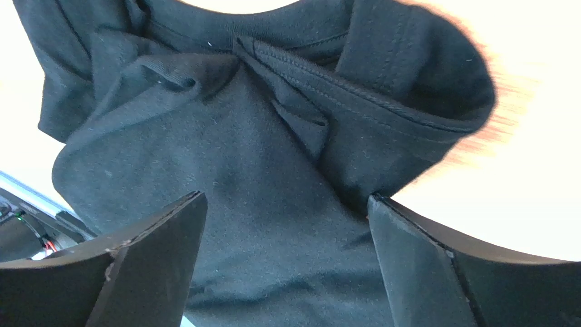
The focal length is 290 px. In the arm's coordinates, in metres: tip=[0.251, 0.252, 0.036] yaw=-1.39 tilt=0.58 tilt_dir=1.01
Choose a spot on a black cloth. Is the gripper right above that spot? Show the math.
Black cloth: at (285, 109)
Where the gripper would land: (285, 196)
Error right in the picture: about -0.002 m
Error up in the picture: about 0.045 m
Picture right, in the arm's axes = (cos(yaw), sin(yaw)) = (cos(-1.39), sin(-1.39)) = (0.180, -0.984)
Picture up, in the arm's axes = (-sin(yaw), cos(yaw)) = (0.984, 0.180)
Move = error right * picture right + error up * picture up = -0.002 * (0.180, -0.984) + 0.045 * (0.984, 0.180) = (0.044, 0.010) m
New position = tip + move = (0.251, 0.252) + (0.044, 0.010) = (0.295, 0.262) m
Distance to move = sqrt(0.044^2 + 0.010^2) = 0.045 m
Lined up (within 0.02 m)? 0.045 >= 0.02, so no
